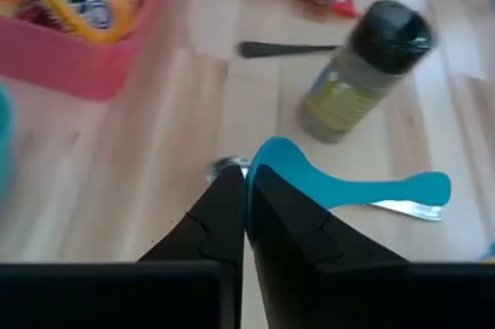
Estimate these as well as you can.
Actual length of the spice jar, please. That's around 108 mm.
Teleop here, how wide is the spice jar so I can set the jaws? 40 mm wide.
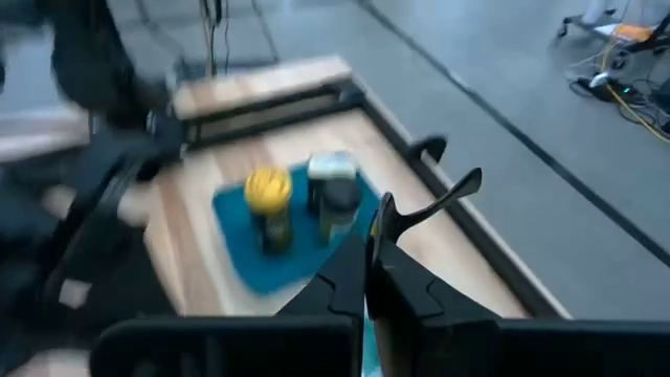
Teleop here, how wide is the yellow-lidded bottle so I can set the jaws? 40 mm wide.
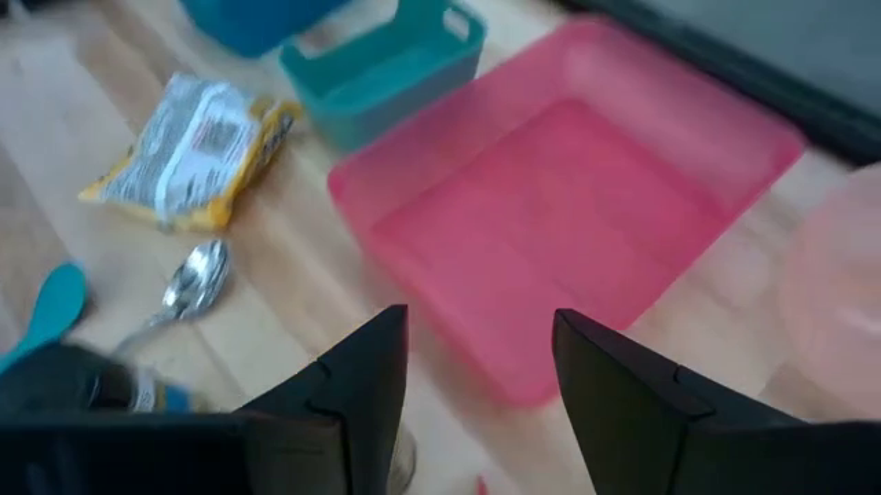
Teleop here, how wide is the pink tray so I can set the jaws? 254 mm wide.
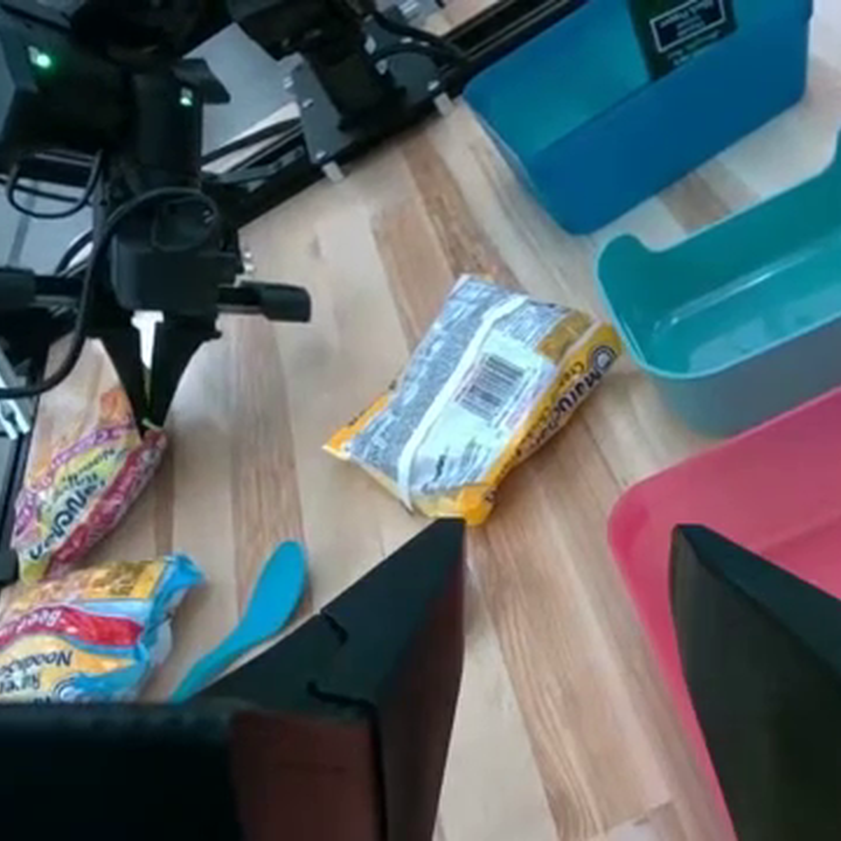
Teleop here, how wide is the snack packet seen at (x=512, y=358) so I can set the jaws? 121 mm wide.
